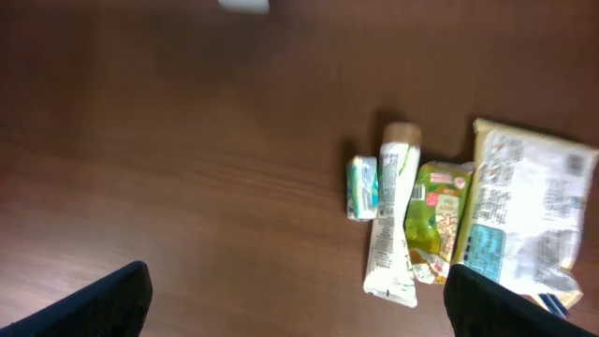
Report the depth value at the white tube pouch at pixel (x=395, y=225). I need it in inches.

13.9 inches

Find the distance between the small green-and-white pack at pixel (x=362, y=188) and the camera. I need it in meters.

0.366 meters

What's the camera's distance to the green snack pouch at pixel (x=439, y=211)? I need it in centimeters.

34.9 centimeters

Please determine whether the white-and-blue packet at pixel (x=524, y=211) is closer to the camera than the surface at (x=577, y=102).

yep

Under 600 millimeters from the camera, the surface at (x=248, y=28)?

yep

